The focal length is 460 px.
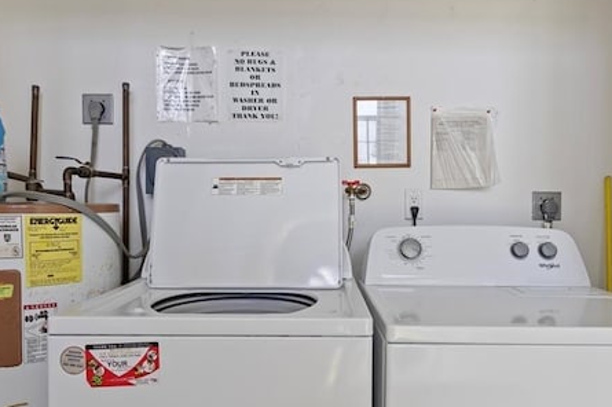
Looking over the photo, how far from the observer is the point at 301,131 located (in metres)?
1.60

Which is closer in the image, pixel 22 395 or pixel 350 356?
pixel 350 356

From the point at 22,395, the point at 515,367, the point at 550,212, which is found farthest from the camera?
the point at 550,212

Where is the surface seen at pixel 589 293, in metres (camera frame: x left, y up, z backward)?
(-0.77, -0.25, -1.21)

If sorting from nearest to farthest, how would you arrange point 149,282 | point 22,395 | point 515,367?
point 515,367 < point 22,395 < point 149,282

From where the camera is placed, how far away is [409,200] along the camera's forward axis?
1.58 metres

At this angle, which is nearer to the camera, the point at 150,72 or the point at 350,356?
the point at 350,356

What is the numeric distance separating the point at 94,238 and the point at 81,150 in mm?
511

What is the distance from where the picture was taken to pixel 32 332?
1.11 metres

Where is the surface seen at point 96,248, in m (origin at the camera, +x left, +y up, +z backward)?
(0.55, -0.12, -1.23)

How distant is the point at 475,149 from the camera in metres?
1.58

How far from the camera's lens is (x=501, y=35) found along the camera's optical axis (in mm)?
1593

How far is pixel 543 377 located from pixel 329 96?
1.11 metres

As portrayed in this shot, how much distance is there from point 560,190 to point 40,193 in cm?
163

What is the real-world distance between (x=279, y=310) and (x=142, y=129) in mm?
845

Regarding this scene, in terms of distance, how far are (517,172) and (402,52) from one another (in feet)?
1.90

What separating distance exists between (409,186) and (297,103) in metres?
0.48

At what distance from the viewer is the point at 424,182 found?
62.3 inches

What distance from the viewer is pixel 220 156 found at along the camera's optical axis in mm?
1609

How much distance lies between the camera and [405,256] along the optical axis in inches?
53.0

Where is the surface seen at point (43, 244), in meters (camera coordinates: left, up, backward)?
(0.63, -0.10, -1.12)

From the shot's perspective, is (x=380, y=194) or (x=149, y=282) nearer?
(x=149, y=282)

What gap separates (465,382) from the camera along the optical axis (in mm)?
798
